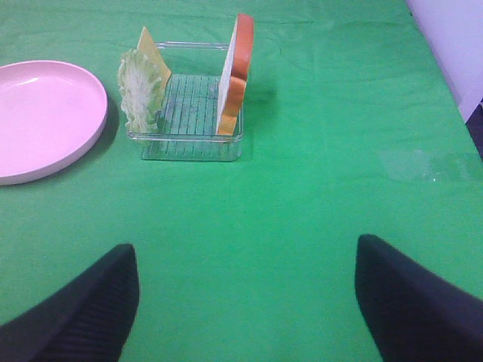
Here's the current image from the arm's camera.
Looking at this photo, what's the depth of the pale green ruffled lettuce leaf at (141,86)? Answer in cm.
46 cm
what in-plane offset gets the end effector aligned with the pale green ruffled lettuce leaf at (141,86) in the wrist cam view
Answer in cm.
11 cm to the left; 0 cm up
